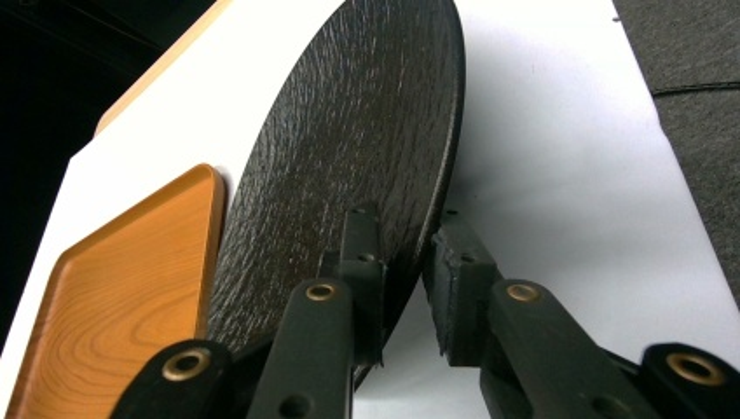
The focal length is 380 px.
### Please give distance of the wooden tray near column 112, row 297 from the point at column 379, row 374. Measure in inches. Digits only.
12.7

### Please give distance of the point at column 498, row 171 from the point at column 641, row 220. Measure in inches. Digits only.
2.1

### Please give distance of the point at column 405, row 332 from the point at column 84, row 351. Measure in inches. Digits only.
14.5

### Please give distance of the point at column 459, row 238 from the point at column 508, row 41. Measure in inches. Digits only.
5.1

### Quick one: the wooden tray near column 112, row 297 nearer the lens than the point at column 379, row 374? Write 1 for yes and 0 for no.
0

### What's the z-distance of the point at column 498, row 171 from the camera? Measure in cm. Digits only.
15.6

